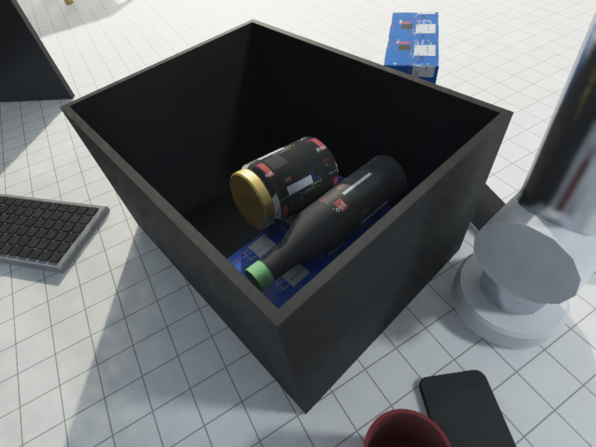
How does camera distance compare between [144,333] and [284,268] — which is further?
[144,333]

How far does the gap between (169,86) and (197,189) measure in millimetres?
186

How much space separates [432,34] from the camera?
48.7 cm

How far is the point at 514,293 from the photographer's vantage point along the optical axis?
36.4cm

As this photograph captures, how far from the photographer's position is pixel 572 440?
36.0 cm

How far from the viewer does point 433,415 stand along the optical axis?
379mm

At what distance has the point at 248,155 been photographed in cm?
68.8

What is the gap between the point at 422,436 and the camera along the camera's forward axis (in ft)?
1.03

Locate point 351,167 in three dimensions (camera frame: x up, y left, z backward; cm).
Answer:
(8.7, -8.4, -57.8)

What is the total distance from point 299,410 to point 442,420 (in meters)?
0.15

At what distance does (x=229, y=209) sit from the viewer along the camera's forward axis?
60.5cm

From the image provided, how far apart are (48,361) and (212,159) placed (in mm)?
372

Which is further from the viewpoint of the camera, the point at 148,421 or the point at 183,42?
the point at 183,42

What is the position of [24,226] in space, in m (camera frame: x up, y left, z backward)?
(-0.004, 0.455, -0.613)

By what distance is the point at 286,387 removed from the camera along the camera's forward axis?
1.258 ft

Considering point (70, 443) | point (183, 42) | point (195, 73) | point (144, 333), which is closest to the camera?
point (70, 443)

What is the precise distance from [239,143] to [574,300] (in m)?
0.54
